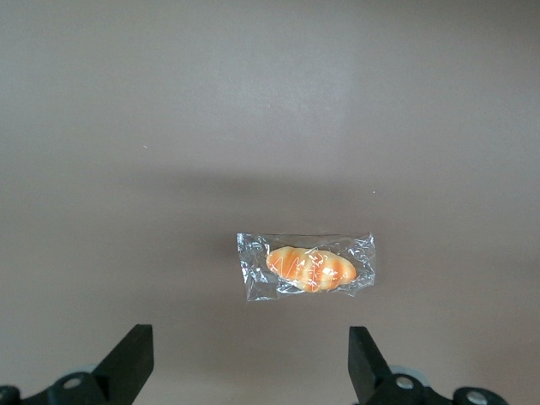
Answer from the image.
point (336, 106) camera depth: 45.3 cm
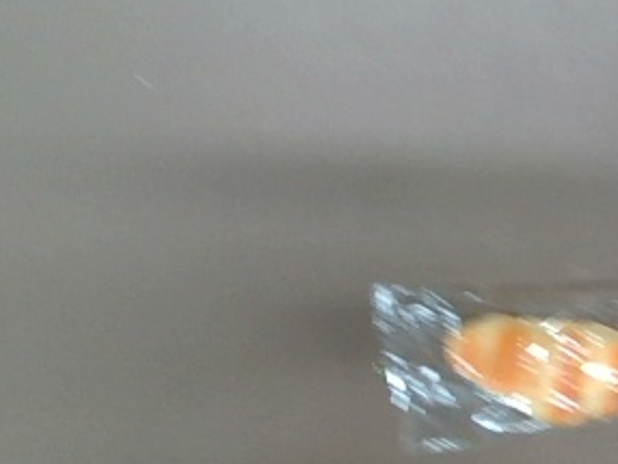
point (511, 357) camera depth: 47.1 cm
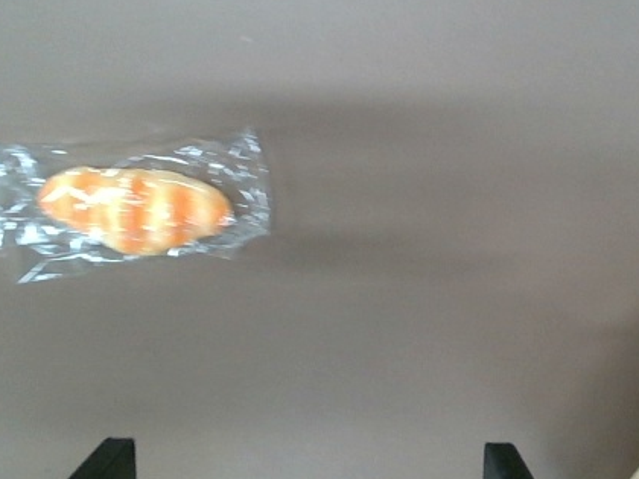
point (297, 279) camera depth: 47.2 cm
